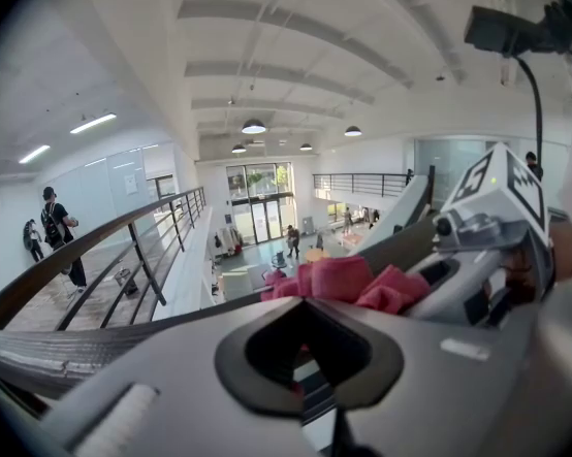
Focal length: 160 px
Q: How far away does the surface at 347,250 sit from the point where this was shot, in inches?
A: Roughly 277.1 inches.
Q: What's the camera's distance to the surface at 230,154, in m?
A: Around 6.327 meters.
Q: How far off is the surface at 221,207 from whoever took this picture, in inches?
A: About 275.0 inches from the camera.
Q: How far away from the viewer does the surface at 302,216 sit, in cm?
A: Roughly 876.4 centimeters.
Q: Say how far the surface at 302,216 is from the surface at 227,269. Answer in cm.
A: About 481.9 centimeters apart.
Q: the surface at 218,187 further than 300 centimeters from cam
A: Yes
